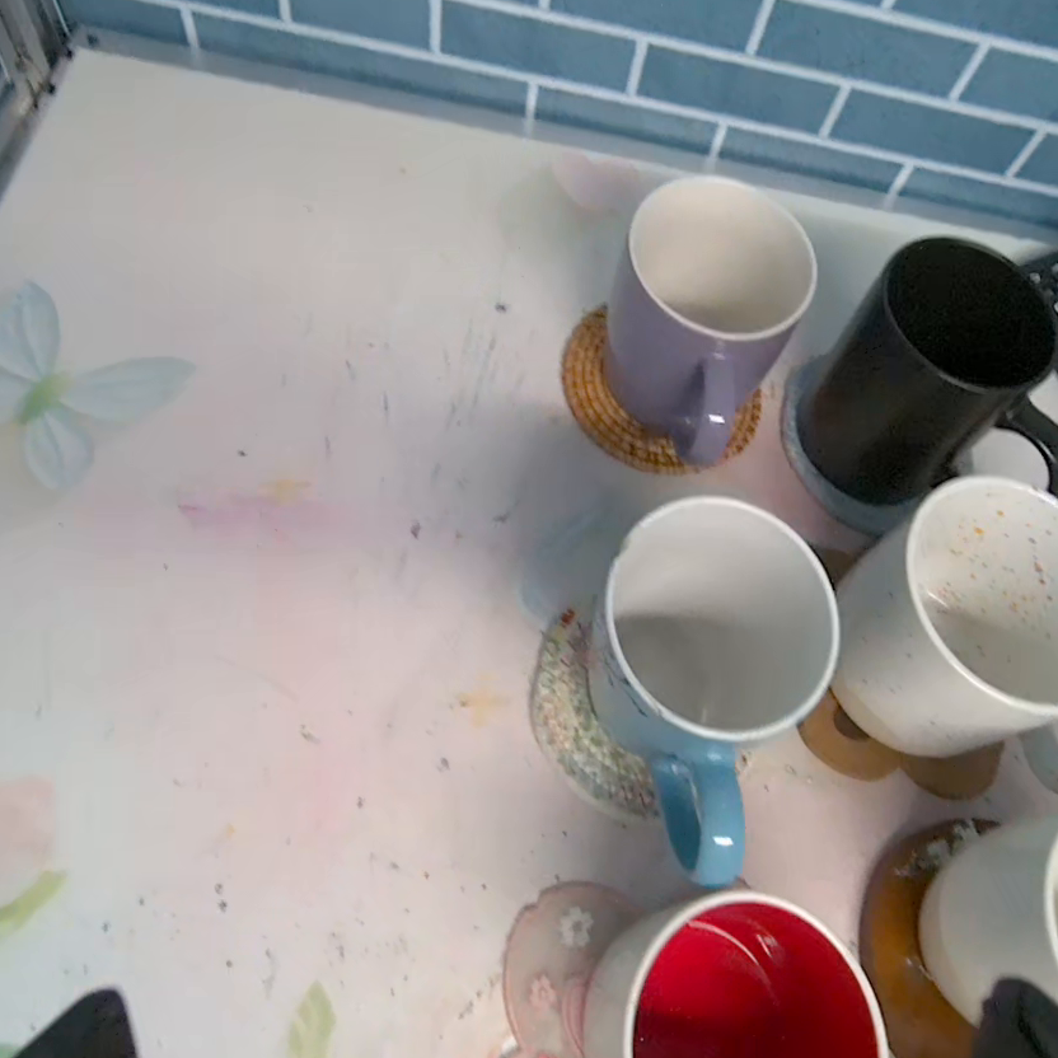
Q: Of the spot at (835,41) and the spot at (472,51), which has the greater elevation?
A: The one that's higher is the spot at (835,41).
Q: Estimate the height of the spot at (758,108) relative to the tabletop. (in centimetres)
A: Relative to the tabletop, the height of the spot at (758,108) is 2.1 cm.
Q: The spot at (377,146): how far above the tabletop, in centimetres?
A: The spot at (377,146) is 0.0 cm above the tabletop.
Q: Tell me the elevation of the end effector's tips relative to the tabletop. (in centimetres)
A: The tool tip's height over the tabletop is 27.0 cm.
